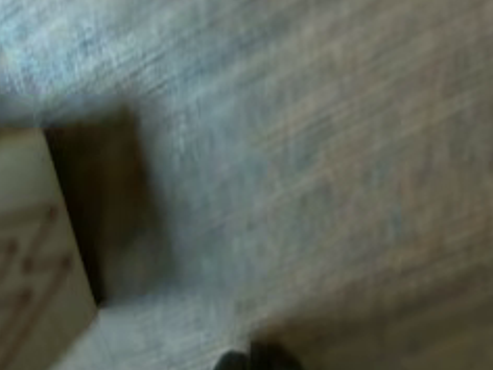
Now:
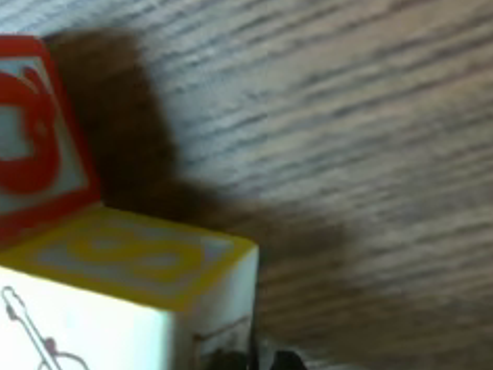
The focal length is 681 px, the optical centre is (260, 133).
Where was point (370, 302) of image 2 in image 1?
[176, 178]
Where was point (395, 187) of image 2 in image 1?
[168, 48]
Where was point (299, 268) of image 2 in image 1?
[100, 160]
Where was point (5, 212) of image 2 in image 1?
out of view
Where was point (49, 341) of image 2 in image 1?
out of view
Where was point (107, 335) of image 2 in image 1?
out of view
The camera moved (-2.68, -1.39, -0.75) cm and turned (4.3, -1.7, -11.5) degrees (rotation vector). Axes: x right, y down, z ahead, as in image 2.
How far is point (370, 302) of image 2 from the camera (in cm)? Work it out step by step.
In image 1: (176, 178)
Lens distortion: small
Corrected for the turn = (176, 178) rotated by (-4.3, 1.7, 11.5) degrees = (183, 213)
Parallax in x = 183 - 370 = -187 px
Pixels from centre = 183 - 260 = -77 px
Depth = (focal length * move right - pixels from centre * move ahead) / parallax = (681 * (-2.68) - (-77) * (-0.75)) / (-187) = (-1825.08 - 57.75) / (-187) = -1882.83 / (-187) = 10.1 cm
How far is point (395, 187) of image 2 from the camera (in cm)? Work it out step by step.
In image 1: (168, 48)
Lens distortion: small
Corrected for the turn = (168, 48) rotated by (-4.3, 1.7, 11.5) degrees = (202, 85)
Parallax in x = 202 - 395 = -193 px
Pixels from centre = 202 - 260 = -58 px
Depth = (focal length * move right - pixels from centre * move ahead) / parallax = (681 * (-2.68) - (-58) * (-0.75)) / (-193) = (-1825.08 - 43.5) / (-193) = -1868.58 / (-193) = 9.7 cm
